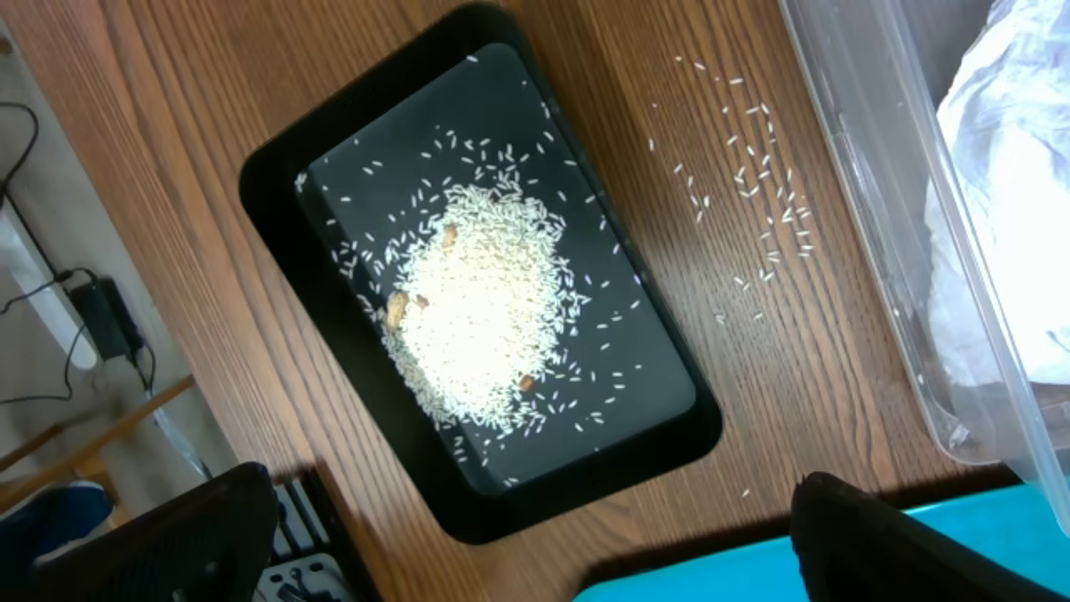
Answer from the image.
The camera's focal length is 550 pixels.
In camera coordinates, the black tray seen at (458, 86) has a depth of 31 cm.
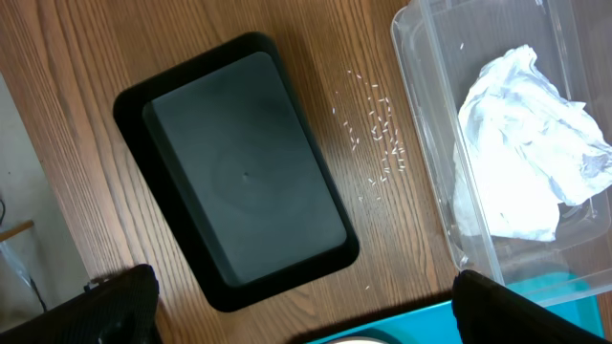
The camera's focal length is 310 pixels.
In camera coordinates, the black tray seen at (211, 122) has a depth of 36 cm.
